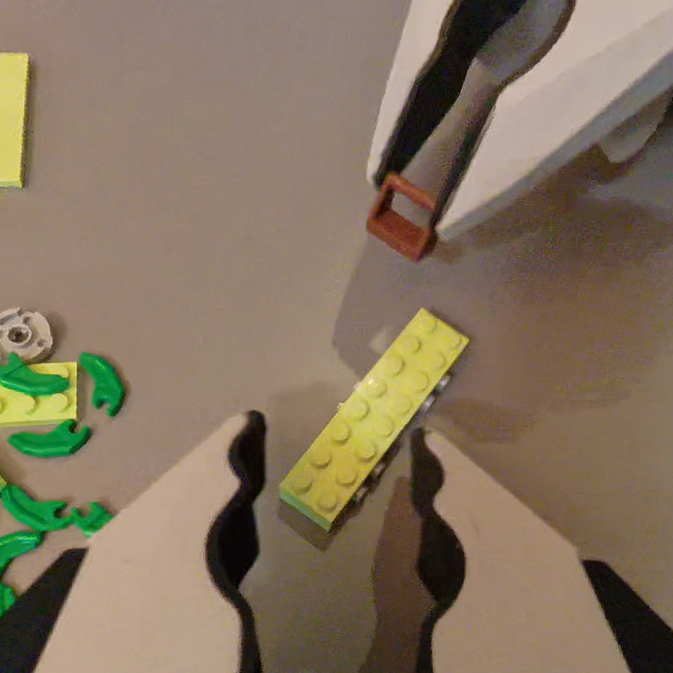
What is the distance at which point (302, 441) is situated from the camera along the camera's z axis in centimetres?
16.3

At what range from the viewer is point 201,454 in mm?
116

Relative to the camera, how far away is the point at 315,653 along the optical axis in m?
0.134

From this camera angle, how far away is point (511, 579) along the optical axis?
0.083m

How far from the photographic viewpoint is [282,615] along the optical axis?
5.43 inches

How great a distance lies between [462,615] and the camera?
76mm

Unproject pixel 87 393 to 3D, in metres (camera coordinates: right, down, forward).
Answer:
(-0.066, 0.018, 0.165)

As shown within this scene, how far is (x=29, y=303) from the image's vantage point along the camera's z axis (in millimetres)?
178

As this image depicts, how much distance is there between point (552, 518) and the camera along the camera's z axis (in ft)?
0.513

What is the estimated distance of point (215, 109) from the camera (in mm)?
220

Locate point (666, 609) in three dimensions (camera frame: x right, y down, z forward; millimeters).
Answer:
(86, 72, 145)
